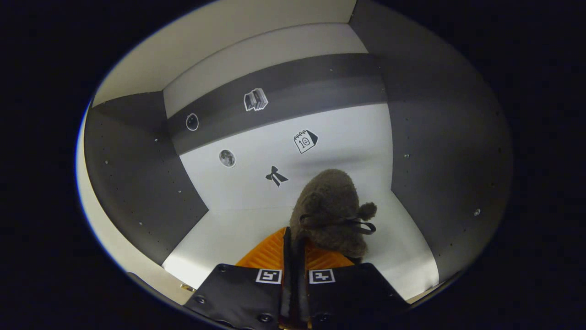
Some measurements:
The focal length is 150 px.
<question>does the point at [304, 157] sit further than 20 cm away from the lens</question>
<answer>Yes</answer>
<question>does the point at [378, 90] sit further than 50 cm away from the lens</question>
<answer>No</answer>
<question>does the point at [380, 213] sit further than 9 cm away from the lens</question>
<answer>Yes</answer>
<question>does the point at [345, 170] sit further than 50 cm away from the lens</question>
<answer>No</answer>
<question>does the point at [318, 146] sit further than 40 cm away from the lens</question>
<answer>No</answer>
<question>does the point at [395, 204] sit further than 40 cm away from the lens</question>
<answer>No</answer>
